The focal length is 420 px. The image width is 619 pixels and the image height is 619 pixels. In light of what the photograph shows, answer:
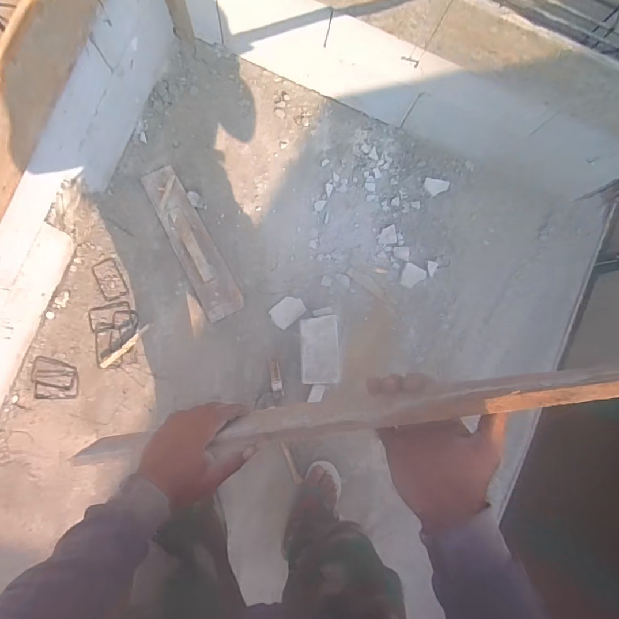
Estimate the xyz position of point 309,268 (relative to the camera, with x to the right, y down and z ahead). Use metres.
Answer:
(0.001, -0.128, 1.309)

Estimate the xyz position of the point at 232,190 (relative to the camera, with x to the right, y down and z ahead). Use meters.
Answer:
(-0.240, -0.371, 1.312)

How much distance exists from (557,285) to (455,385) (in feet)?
3.692

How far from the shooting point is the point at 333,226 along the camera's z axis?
1322 mm

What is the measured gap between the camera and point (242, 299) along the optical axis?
129.4 cm

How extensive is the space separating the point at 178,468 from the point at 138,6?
1.140 m

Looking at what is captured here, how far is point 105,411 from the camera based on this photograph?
1239 millimetres

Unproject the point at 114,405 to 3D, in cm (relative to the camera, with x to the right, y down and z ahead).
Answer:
(-57.6, 28.3, 124.2)

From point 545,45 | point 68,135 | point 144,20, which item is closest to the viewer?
point 545,45

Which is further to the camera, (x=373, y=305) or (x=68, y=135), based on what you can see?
(x=373, y=305)

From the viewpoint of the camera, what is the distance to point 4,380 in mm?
1156

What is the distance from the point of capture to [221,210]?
4.273ft

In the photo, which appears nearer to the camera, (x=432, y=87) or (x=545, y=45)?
(x=545, y=45)

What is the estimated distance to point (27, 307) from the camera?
1.105 m

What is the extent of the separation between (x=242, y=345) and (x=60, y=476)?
2.102ft

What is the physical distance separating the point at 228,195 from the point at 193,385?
1.951 feet

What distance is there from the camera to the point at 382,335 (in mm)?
1317

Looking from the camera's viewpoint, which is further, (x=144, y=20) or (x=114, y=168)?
(x=114, y=168)

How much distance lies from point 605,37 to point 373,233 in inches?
27.51

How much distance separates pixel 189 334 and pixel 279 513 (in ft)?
1.958

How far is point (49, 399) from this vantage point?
122.1cm

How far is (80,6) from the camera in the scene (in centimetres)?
86.6

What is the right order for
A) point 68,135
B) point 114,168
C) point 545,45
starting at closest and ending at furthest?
point 545,45 → point 68,135 → point 114,168
